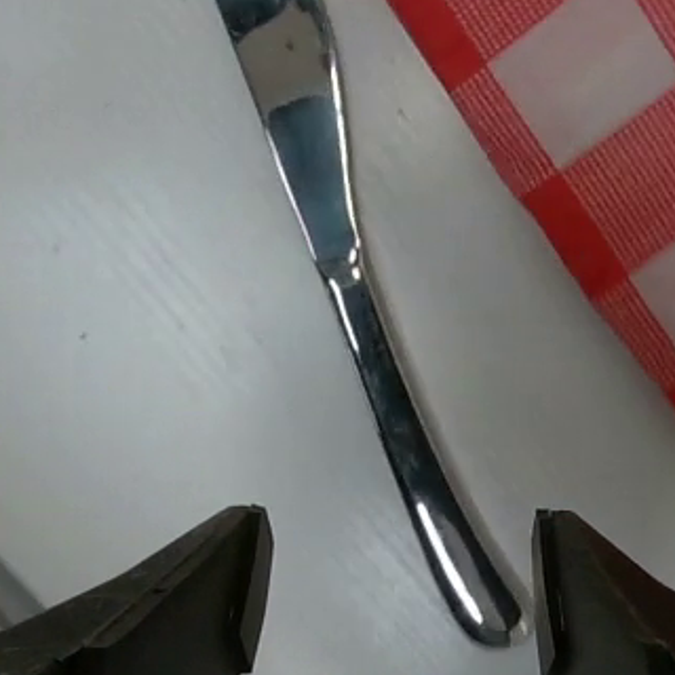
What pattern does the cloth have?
Red and white checks
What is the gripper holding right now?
Nothing
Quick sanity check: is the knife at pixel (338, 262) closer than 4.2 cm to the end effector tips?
no
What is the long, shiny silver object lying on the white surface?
It is a metal table knife.
